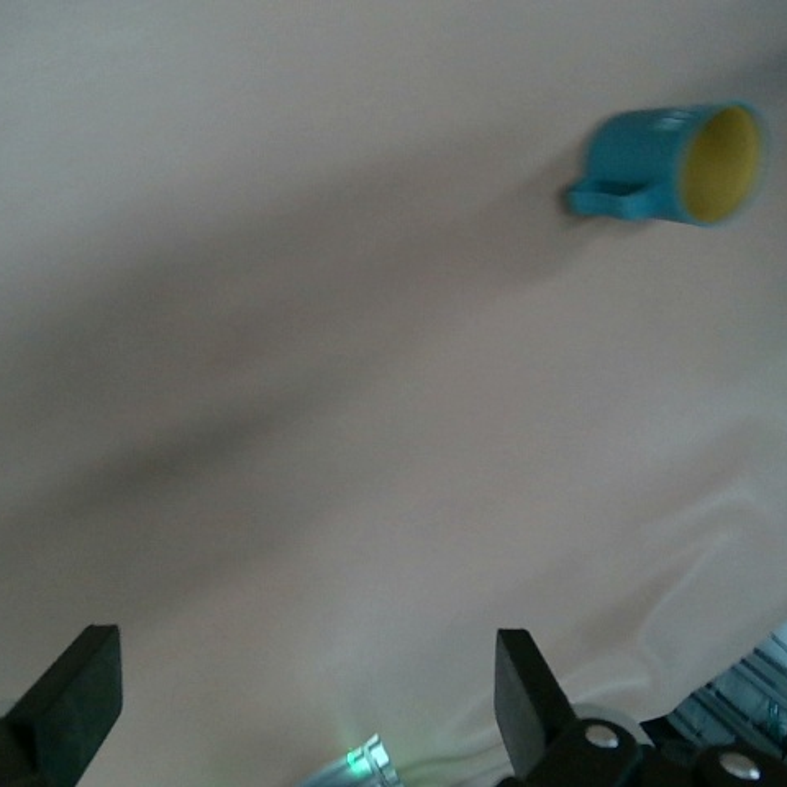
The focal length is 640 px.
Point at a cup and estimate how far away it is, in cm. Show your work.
Position in the image: (674, 164)
Opposite edges: (664, 109), (664, 218)
Size in pixels = 218 - 109 = 109 px
Real size ~ 7.2 cm
Distance from the camera = focal length * real size / size in pixels = 640 * 7.2 / 109 = 42.3 cm
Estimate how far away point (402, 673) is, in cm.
61.2
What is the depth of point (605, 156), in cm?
46.3
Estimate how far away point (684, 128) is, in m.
0.402
